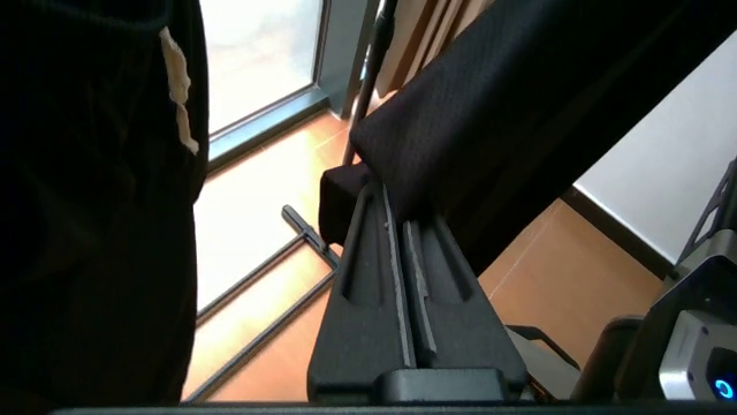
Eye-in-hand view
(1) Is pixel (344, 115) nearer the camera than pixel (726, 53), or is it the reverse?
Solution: Pixel (726, 53)
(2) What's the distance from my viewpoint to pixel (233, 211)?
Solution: 1.23 meters
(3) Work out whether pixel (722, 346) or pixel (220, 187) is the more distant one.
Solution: Pixel (220, 187)
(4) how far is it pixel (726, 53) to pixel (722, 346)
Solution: 1.01 meters
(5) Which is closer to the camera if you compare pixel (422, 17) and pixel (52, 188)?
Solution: Pixel (52, 188)
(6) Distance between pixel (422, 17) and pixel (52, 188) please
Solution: 1.27 meters
